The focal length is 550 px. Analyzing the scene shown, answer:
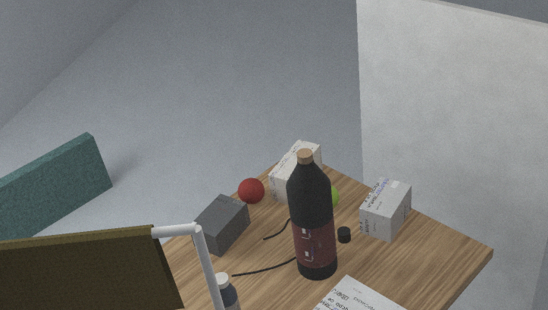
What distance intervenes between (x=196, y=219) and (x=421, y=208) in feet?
2.68

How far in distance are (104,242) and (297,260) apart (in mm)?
504

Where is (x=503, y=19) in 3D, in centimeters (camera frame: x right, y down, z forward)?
(51.6, -30.5, 124.3)

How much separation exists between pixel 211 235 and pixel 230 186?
1.55m

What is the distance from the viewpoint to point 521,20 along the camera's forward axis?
1.22 meters

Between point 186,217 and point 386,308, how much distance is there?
168.4 cm

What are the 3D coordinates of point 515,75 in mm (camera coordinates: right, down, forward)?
(564, -186, 1293)

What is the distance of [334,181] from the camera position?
1.43 metres

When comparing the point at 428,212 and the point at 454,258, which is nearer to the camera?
the point at 454,258

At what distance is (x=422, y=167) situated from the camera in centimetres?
167.6

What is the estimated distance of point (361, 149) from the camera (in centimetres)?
288.6

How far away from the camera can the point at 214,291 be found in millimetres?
864

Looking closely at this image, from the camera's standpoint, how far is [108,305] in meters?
0.87

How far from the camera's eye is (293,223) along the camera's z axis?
43.70 inches

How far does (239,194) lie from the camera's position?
1.38 meters

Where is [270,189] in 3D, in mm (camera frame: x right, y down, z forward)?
(-10, 85, 1382)

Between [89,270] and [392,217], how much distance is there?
25.66 inches

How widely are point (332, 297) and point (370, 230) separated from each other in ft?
0.67

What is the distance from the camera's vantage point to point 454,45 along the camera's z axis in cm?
137.2
